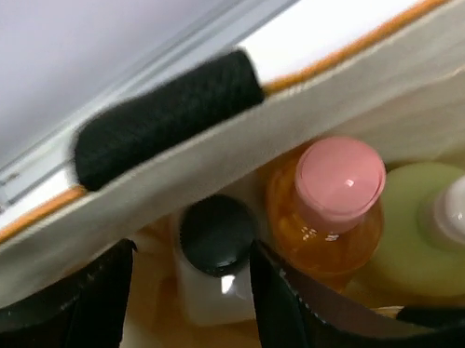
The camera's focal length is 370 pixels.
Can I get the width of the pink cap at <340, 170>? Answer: 0.029 m wide.
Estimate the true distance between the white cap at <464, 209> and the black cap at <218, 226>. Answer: That's roughly 0.102 m.
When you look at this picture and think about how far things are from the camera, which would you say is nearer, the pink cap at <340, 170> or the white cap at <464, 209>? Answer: I'd say the pink cap.
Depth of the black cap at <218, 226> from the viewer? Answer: It's about 0.160 m away.
